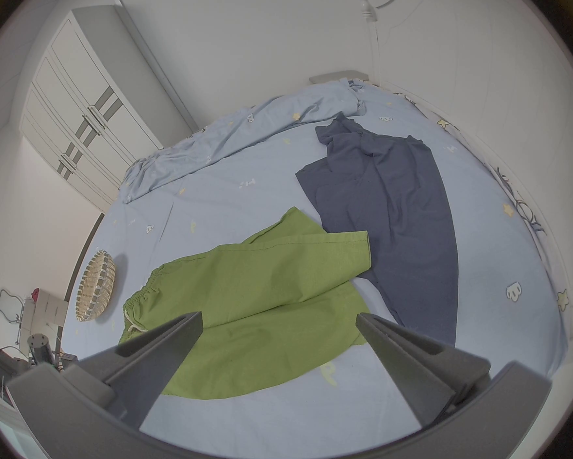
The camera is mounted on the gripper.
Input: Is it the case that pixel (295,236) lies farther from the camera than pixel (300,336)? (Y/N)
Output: Y
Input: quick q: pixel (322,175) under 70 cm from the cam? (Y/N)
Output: Y
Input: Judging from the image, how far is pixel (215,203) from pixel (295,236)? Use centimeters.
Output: 30.1 cm
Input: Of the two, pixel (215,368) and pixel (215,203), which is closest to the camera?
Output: pixel (215,368)
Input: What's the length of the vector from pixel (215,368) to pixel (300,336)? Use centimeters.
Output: 15.4 cm
